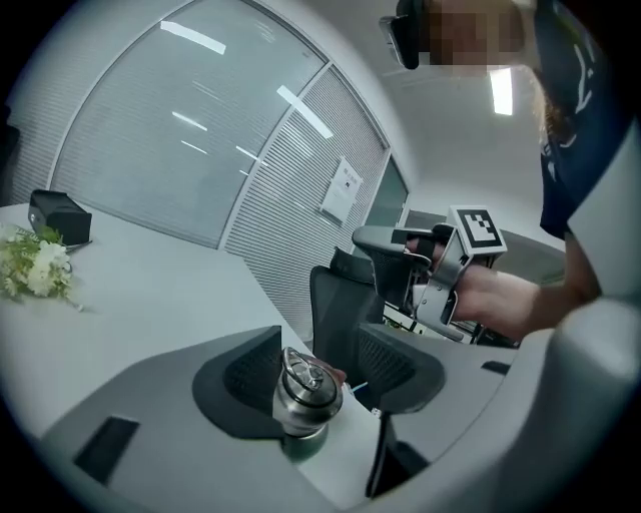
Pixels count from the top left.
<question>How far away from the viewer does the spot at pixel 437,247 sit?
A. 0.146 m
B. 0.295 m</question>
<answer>A.</answer>
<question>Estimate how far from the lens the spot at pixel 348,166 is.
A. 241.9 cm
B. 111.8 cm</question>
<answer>B.</answer>
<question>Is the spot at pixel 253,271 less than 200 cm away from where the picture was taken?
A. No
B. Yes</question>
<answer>B.</answer>
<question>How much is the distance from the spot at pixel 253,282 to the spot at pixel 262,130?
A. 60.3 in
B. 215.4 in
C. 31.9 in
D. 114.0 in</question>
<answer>C.</answer>
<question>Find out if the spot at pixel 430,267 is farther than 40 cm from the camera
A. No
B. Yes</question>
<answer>A.</answer>
